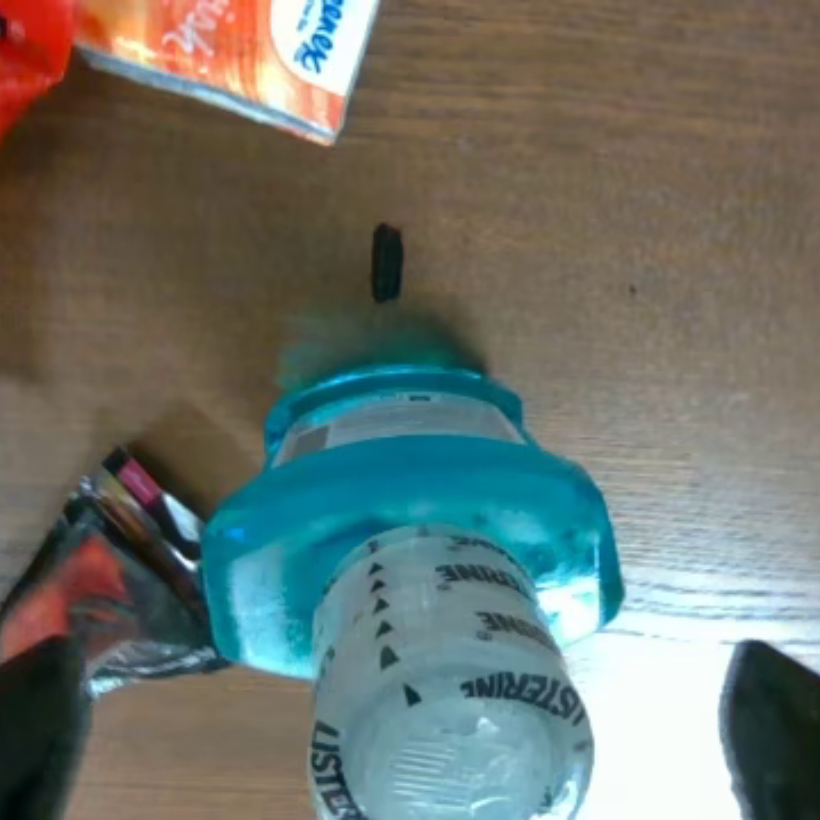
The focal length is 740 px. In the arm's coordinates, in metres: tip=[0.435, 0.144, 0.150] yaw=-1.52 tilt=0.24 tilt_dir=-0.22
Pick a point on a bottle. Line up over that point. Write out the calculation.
Bottle: at (424, 488)
Spot straight below the gripper: (399, 679)
Gap right in the picture ≈ 0.006 m
Gap up in the picture ≈ 0.017 m
Picture right, in the arm's axes = (cos(yaw), sin(yaw)) = (cos(-1.52), sin(-1.52)) = (0.051, -0.999)
Picture up, in the arm's axes = (-sin(yaw), cos(yaw)) = (0.999, 0.051)
Move = gap right · picture right + gap up · picture up = 0.006 · (0.051, -0.999) + 0.017 · (0.999, 0.051) = (0.017, -0.005) m
Target = tip + move = (0.435, 0.144) + (0.017, -0.005) = (0.452, 0.139) m
Length of the move = √(0.017² + (-0.005)²) = 0.018 m
Lined up already (within 0.02 m)? 0.018 < 0.02, so yes
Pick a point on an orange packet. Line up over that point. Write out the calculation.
Orange packet: at (253, 55)
Spot straight below the gripper: (399, 679)
Gap right in the picture ≈ -0.032 m
Gap up in the picture ≈ 0.106 m
Picture right, in the arm's axes = (cos(yaw), sin(yaw)) = (cos(-1.52), sin(-1.52)) = (0.051, -0.999)
Picture up, in the arm's axes = (-sin(yaw), cos(yaw)) = (0.999, 0.051)
Move = gap right · picture right + gap up · picture up = -0.032 · (0.051, -0.999) + 0.106 · (0.999, 0.051) = (0.104, 0.037) m
Target = tip + move = (0.435, 0.144) + (0.104, 0.037) = (0.539, 0.181) m
Length of the move = √(0.104² + 0.037²) = 0.110 m
Lined up already (within 0.02 m)? 0.110 ≥ 0.02, so no
